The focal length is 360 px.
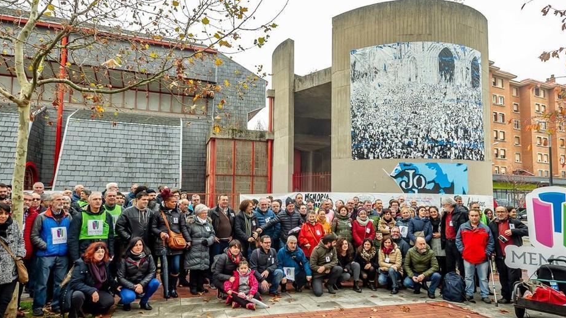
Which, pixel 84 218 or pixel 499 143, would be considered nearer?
pixel 84 218

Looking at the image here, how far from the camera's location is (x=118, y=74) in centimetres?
2029

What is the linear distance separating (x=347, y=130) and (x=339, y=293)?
476 inches

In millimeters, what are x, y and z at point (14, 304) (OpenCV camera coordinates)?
(-4180, 2267, 5637)

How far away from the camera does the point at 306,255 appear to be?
802 centimetres

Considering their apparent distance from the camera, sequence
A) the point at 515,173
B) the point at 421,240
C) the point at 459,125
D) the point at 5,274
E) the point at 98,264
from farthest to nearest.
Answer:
the point at 515,173 > the point at 459,125 > the point at 421,240 > the point at 98,264 > the point at 5,274

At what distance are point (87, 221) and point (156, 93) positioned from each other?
16.7m

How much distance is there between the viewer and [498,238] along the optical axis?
283 inches

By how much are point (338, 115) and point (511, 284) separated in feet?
43.2

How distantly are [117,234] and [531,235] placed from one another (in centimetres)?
741

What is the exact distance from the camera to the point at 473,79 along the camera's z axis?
58.7ft

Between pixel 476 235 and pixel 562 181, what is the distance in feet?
136

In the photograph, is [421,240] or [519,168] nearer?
[421,240]

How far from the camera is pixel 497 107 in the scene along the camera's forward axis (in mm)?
49313

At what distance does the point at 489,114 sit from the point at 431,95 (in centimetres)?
410

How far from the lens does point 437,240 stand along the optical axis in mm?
8264

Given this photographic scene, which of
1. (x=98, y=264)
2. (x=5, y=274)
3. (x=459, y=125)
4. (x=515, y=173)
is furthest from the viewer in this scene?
(x=515, y=173)

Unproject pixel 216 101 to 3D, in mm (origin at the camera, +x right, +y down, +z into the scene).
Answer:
(-3886, -3327, 21360)

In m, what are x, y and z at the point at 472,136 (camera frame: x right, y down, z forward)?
(9.22, -1.08, 17.50)

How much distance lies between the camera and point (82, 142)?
1677 cm

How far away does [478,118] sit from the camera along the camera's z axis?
17756 millimetres

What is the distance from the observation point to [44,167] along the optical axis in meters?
18.3

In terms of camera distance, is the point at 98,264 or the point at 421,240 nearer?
the point at 98,264
